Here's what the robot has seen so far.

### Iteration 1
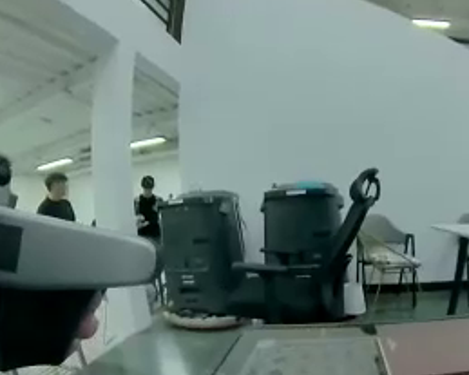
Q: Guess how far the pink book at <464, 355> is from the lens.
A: about 0.22 m
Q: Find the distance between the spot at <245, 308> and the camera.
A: about 1.20 m

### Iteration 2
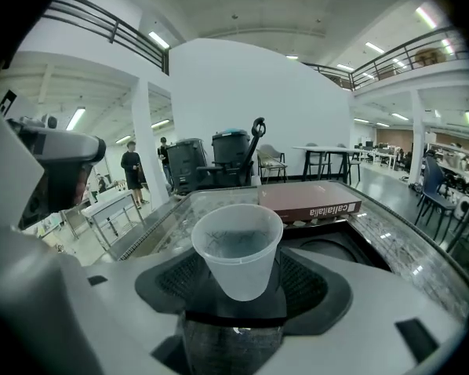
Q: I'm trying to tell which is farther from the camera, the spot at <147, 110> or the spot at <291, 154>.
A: the spot at <291, 154>
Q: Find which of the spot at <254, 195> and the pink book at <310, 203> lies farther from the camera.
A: the spot at <254, 195>
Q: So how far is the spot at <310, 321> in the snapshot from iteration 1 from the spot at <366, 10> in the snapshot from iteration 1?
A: about 2.92 m
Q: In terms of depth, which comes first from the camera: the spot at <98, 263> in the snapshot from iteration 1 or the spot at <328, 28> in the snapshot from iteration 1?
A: the spot at <98, 263> in the snapshot from iteration 1
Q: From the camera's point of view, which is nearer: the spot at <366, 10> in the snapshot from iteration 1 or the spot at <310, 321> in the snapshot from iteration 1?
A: the spot at <310, 321> in the snapshot from iteration 1
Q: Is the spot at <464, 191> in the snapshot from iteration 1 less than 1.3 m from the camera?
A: no
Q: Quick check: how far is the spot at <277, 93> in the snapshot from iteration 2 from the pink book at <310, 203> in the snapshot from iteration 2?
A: about 2.56 m
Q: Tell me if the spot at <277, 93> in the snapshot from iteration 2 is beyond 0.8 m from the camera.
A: yes
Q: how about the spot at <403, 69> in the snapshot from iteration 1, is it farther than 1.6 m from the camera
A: yes
